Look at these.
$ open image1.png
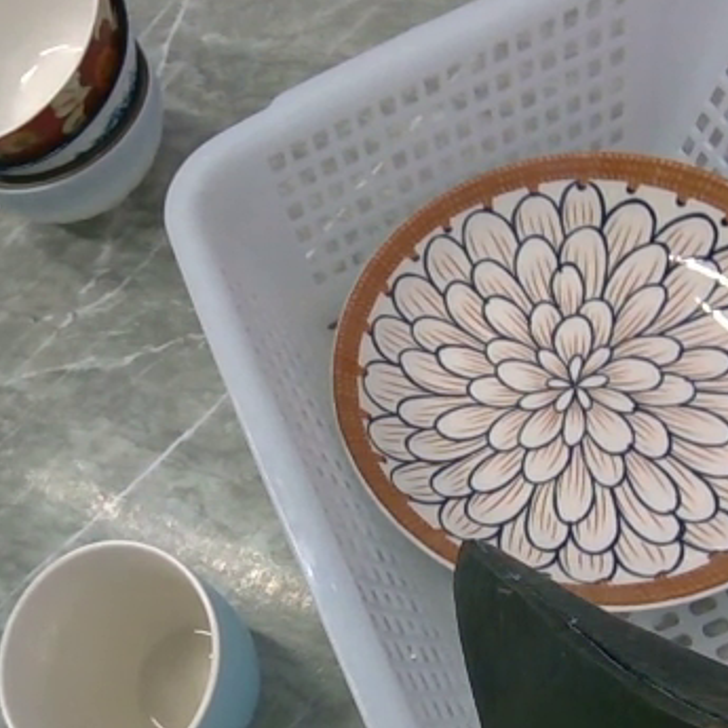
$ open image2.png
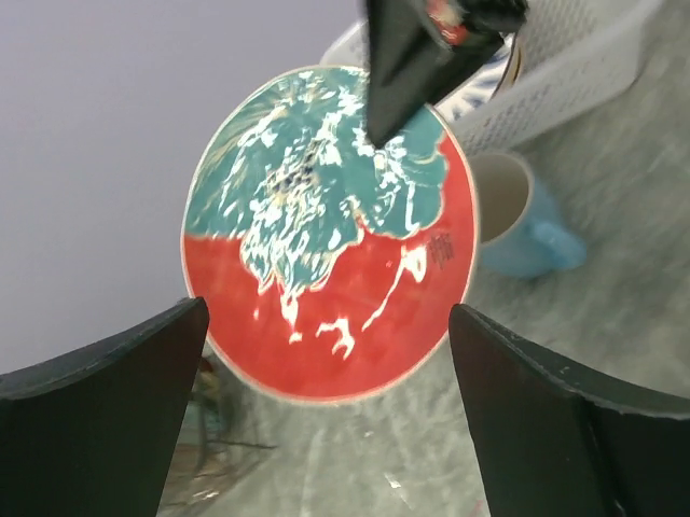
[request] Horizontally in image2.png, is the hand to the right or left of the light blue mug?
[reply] Left.
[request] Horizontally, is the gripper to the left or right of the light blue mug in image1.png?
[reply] Right.
